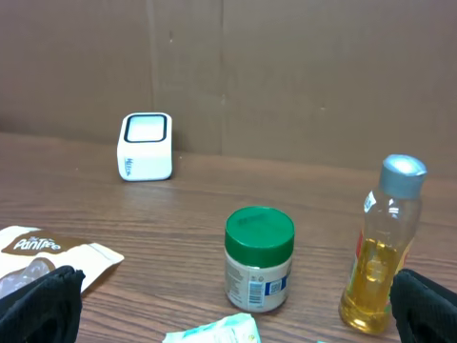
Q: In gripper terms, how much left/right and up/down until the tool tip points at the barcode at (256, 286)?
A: Jog 1.1cm right and 14.1cm down.
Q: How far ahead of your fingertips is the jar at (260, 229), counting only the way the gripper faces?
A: Approximately 16.4cm.
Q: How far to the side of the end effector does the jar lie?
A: Estimate: 1.4cm right.
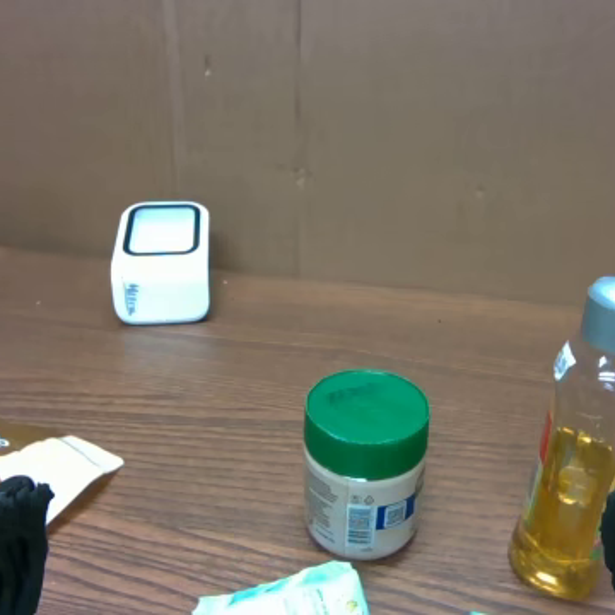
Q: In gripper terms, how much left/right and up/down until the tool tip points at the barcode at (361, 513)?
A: Jog 1.1cm right and 14.1cm down.
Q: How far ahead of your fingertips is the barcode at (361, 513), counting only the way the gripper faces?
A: Approximately 13.9cm.
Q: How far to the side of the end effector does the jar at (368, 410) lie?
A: Estimate: 1.4cm right.
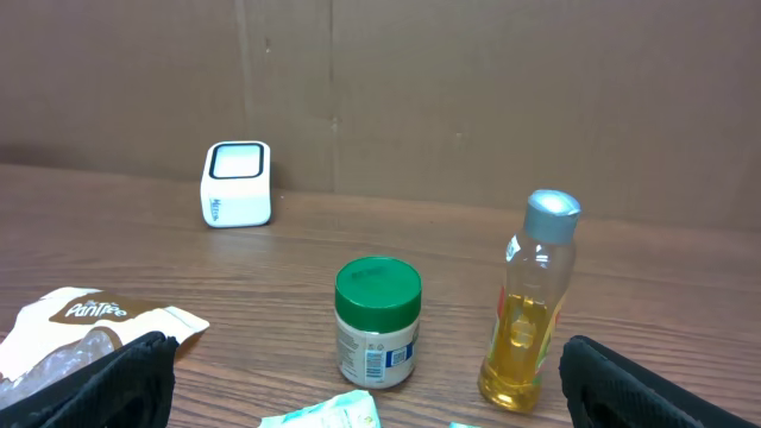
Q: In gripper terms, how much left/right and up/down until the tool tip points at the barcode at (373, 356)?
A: Jog 0.3cm left and 14.0cm down.
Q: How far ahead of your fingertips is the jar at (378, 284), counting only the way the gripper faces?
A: Approximately 16.5cm.
